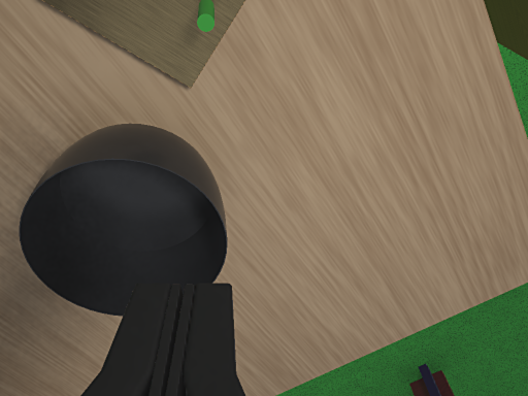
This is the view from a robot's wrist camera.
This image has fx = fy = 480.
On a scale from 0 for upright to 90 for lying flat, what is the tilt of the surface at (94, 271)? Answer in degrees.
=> 7
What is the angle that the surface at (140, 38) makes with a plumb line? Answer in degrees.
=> 90
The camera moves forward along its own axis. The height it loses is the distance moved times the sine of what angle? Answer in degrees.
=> 56
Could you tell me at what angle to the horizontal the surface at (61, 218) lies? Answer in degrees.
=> 76
